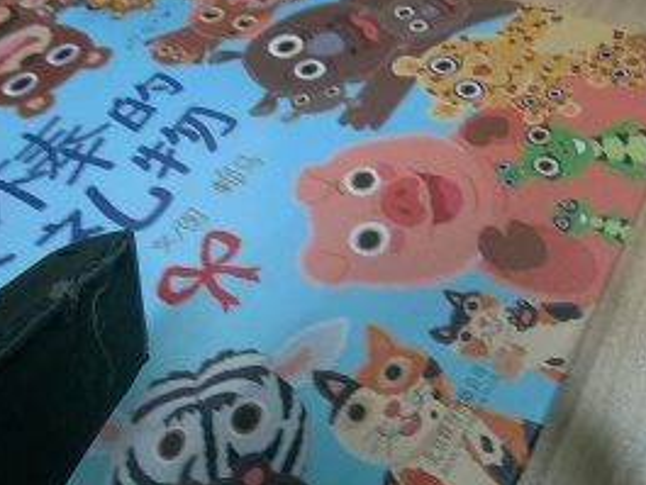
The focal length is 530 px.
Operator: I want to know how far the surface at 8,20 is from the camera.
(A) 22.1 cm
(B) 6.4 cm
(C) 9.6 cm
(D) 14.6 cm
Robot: (A) 22.1 cm
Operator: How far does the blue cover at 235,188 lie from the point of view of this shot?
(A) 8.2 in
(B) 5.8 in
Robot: (B) 5.8 in
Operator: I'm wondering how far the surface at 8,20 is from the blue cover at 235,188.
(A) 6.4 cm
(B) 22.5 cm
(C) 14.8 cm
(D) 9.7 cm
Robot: (C) 14.8 cm
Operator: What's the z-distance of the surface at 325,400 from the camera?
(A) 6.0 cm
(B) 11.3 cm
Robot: (B) 11.3 cm
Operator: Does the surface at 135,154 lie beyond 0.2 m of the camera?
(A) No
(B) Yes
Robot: (A) No
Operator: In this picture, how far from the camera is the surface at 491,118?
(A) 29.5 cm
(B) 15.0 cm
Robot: (B) 15.0 cm
